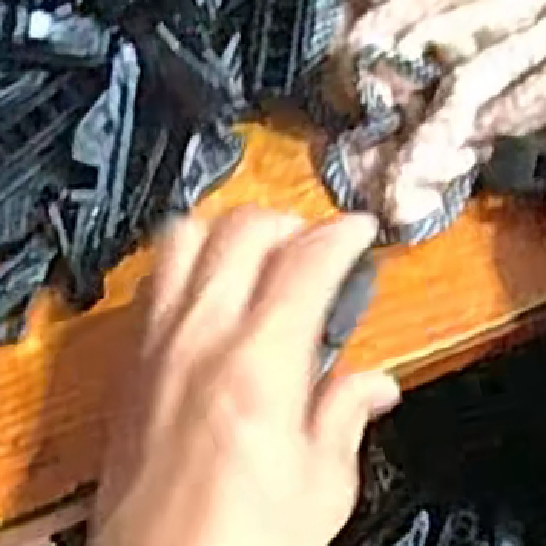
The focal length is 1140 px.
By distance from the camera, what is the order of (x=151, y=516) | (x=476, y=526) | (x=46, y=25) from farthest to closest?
(x=476, y=526)
(x=46, y=25)
(x=151, y=516)

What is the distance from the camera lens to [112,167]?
0.358 metres

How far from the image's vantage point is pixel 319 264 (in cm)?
31.7

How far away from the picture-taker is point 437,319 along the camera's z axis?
1.214 ft

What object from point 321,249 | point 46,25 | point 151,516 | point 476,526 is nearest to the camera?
point 151,516

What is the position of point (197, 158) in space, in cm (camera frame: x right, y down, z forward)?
(-2.5, -3.8, 37.2)

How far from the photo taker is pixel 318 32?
38.4 cm

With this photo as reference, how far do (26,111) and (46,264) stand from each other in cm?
5.2

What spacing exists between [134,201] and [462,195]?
108 millimetres

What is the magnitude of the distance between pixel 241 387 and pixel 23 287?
0.107 meters

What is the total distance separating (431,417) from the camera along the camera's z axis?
693 mm

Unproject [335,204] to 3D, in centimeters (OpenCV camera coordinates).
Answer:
(2.1, -2.3, 38.3)

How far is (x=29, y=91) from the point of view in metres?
0.371

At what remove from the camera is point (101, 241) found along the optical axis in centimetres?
35.9

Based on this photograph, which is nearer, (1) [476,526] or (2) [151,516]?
(2) [151,516]

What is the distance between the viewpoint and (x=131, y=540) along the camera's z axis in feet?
0.954

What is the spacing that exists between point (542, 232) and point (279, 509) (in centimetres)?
14.4

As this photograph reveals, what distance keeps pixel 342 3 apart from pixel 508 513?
0.383 metres

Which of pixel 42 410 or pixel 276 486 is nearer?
pixel 276 486

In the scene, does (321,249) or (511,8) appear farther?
(511,8)

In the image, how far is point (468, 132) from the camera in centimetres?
37.4

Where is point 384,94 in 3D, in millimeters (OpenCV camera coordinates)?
(35, -57, 362)

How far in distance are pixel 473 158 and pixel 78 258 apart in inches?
5.21
